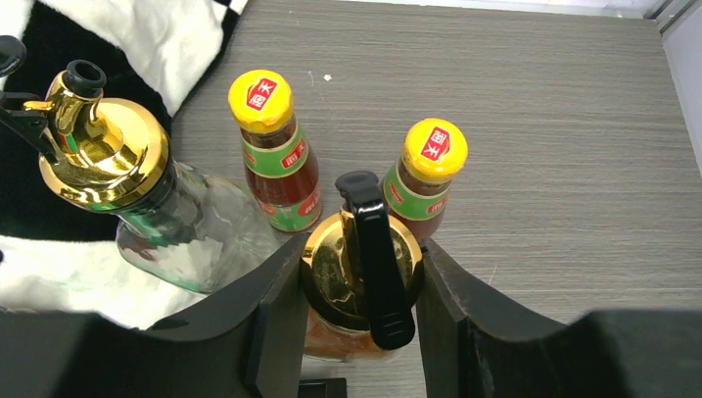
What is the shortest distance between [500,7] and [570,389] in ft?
1.77

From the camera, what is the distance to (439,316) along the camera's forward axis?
0.288ft

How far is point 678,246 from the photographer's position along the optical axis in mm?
397

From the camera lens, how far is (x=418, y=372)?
353mm

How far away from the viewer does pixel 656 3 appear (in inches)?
19.53

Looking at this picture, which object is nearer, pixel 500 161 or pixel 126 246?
pixel 126 246

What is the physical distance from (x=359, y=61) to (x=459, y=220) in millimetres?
200

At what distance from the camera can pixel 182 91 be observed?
1.330ft

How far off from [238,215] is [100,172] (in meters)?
0.08

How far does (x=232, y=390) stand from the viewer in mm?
62

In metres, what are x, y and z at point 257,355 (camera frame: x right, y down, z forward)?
(-0.016, 0.026, 0.072)

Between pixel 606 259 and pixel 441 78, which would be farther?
pixel 441 78

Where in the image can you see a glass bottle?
(360, 263)

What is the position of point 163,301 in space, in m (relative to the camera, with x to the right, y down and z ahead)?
(-0.142, 0.078, 0.328)

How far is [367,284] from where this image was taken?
102 mm

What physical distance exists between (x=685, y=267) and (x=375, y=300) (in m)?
0.43

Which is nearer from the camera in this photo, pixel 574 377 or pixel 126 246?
pixel 574 377

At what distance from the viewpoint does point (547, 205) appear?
0.41 m
